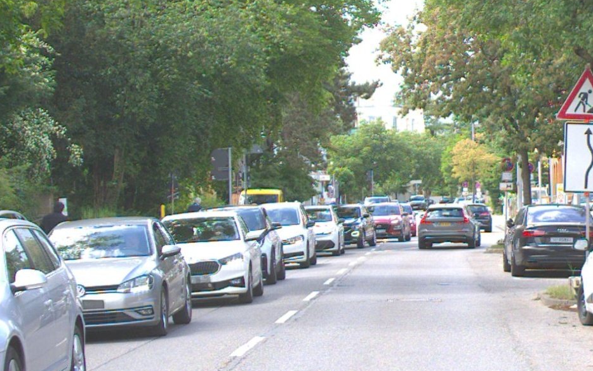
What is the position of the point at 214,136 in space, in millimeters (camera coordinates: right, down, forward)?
(-2677, -1565, 71038)

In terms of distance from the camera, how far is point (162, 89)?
2461 inches

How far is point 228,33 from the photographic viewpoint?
2470 inches

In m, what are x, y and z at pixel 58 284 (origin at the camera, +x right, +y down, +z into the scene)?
(-1.62, 0.67, 14.97)

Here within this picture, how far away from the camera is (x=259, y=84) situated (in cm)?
7063

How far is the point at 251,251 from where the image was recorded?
109 feet

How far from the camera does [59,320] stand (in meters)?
15.3

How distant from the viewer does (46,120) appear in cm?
5664

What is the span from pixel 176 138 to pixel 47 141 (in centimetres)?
1199

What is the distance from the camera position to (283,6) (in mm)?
66263

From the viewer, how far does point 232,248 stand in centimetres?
3337

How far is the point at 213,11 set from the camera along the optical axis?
6605 cm

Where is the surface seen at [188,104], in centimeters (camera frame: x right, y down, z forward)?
(-327, -244, 6640)
